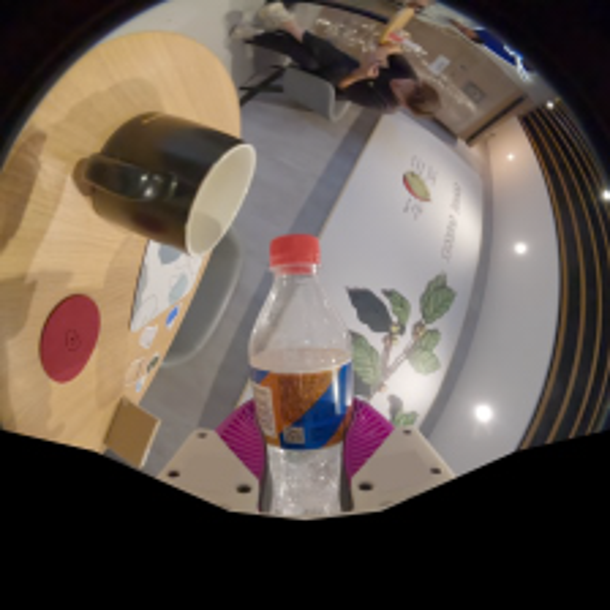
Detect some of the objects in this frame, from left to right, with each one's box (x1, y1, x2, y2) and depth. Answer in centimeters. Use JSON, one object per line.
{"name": "black mug", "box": [82, 112, 256, 256], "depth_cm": 10.3}
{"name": "gray chair", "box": [161, 229, 242, 368], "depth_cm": 104.2}

